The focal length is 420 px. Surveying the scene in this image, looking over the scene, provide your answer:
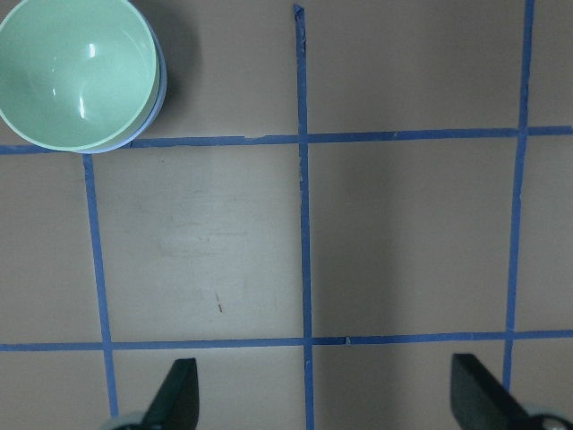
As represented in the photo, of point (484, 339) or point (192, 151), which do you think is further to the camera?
point (484, 339)

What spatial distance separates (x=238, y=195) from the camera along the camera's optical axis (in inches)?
18.38

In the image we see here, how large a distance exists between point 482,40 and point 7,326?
627mm

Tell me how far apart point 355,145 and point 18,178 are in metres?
0.374

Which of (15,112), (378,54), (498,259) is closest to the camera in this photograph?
(15,112)

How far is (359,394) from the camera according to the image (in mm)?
524

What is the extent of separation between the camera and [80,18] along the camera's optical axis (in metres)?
0.400

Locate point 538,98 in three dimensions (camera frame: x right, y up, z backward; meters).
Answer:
(0.259, 0.123, -0.442)

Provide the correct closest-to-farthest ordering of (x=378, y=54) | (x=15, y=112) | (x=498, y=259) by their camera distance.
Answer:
(x=15, y=112)
(x=378, y=54)
(x=498, y=259)

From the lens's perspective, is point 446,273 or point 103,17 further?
point 446,273

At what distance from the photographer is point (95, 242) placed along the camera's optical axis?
479mm

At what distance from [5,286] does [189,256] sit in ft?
0.725

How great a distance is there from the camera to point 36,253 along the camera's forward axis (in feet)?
1.579

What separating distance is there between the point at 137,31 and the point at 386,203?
310 mm

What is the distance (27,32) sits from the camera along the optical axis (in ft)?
1.265

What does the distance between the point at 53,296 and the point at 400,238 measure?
1.352 ft

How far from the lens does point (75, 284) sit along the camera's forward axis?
1.607 ft

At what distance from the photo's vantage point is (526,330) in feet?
1.659

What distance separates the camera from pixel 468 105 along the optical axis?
0.445 m

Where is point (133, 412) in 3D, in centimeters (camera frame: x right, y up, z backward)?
(-20.1, -25.0, -52.5)

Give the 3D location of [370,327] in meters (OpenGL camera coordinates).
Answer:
(0.092, -0.137, -0.504)

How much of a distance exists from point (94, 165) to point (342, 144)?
27.2 cm

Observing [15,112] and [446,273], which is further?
[446,273]
